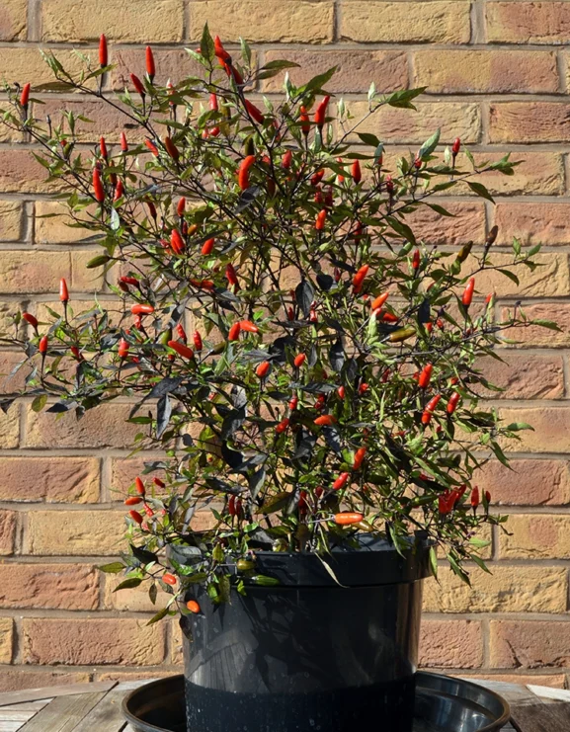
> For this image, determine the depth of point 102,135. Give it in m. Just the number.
1.99
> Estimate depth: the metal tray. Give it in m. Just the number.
1.57
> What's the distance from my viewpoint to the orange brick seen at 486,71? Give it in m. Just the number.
2.02
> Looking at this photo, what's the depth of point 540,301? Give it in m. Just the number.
1.97
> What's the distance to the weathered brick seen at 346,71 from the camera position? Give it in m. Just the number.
2.01
